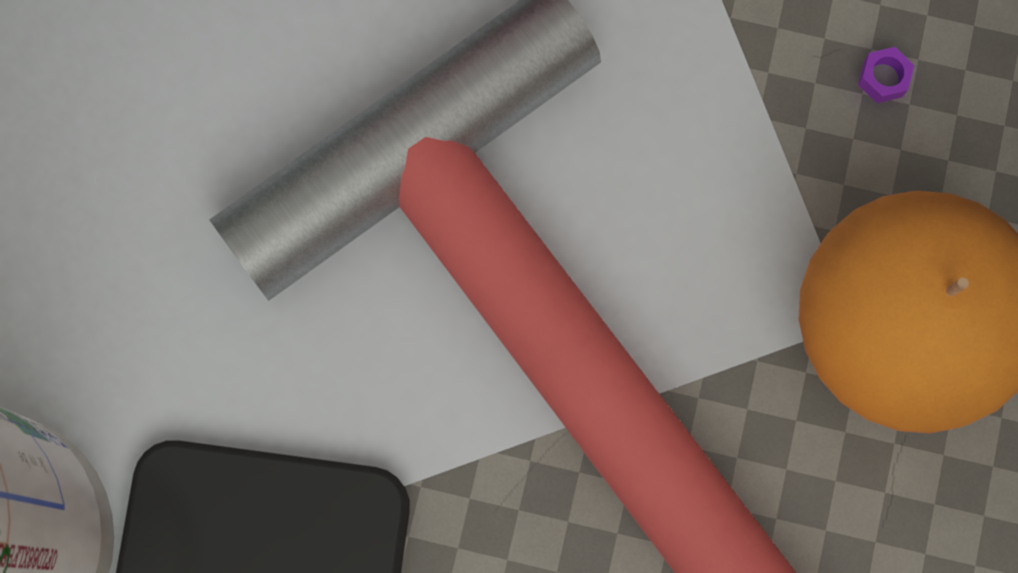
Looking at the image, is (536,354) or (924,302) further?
(536,354)

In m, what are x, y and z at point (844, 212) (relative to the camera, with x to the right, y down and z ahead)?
(0.092, -0.020, 0.450)

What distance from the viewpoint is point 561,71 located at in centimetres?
43.5

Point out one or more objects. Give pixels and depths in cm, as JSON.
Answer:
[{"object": "nut", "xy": [893, 62], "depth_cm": 45.4}]

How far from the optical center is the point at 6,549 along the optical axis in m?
0.34

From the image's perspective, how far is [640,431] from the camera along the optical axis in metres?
0.41

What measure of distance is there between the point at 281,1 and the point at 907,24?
0.18 metres

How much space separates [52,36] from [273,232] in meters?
0.10

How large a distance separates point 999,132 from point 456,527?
0.607ft

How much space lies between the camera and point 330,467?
0.43 metres

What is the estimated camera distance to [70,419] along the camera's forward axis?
0.44 meters

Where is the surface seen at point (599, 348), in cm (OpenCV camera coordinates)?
(2.3, 1.6, 41.7)

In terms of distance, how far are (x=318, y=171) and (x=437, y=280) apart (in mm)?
46

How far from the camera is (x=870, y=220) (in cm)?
40.3

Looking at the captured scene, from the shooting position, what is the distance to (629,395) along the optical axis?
0.41m

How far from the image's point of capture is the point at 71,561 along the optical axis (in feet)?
1.28

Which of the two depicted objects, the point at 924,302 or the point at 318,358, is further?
the point at 318,358

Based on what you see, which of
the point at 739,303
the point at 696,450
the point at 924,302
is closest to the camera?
the point at 924,302
